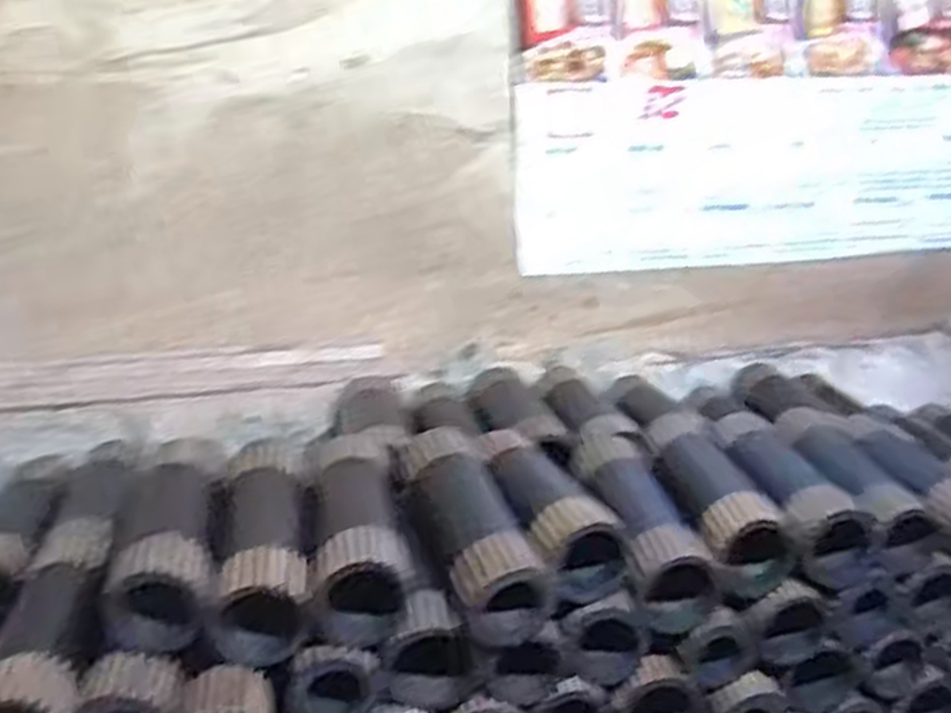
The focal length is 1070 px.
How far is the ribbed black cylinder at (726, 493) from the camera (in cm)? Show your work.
Endpoints: (666, 412), (766, 592)
Actual size ≈ 14.9 cm
Size in pixels = sqrt((766 - 666)^2 + (592 - 412)^2) = 206 px
Depth = focal length * actual size / size in pixels = 1070 * 14.9 / 206 = 77.4 cm
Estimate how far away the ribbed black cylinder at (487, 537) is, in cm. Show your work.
Endpoints: (425, 432), (527, 639)
Actual size ≈ 15.0 cm
Size in pixels = sqrt((527 - 425)^2 + (639 - 432)^2) = 231 px
Depth = focal length * actual size / size in pixels = 1070 * 15.0 / 231 = 69.5 cm
